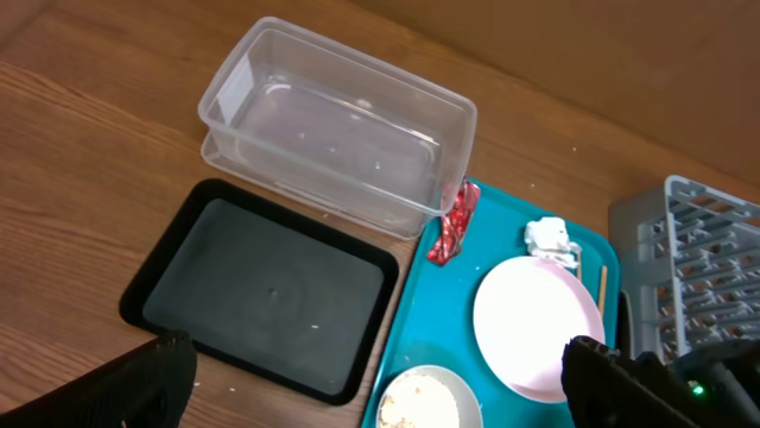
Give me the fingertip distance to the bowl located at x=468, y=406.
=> about 40.3cm
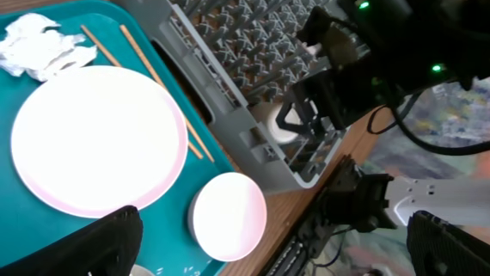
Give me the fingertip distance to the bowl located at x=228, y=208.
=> about 32.3cm
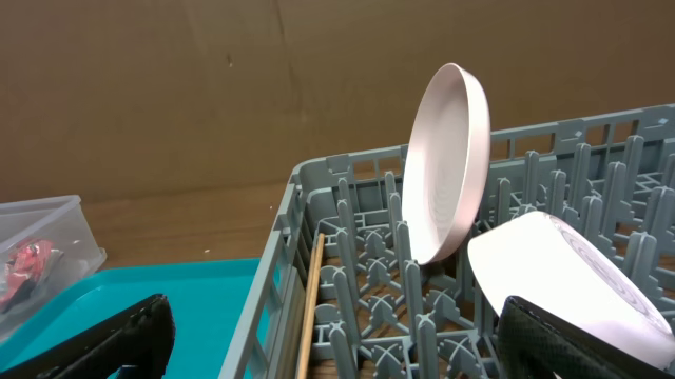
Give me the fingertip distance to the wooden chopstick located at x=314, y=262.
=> about 27.4cm
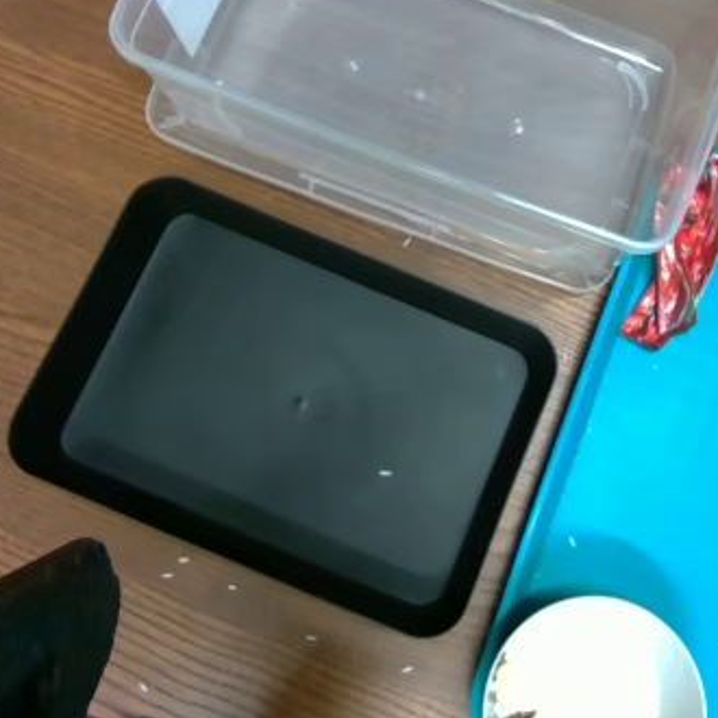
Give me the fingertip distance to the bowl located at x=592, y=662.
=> about 35.5cm
